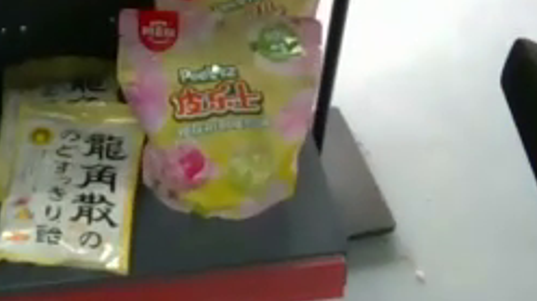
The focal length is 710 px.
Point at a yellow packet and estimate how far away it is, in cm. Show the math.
Location: (68, 206)
Edges: (14, 179), (132, 193)
Apparent span = sqrt((132 - 14)**2 + (193 - 179)**2) = 119 px
Real span ~ 11.8 cm
Distance = focal length * real span / apparent span = 710 * 11.8 / 119 = 70.4 cm
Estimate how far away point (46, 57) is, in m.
0.857
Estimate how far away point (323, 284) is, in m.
0.688
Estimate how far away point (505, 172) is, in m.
1.461
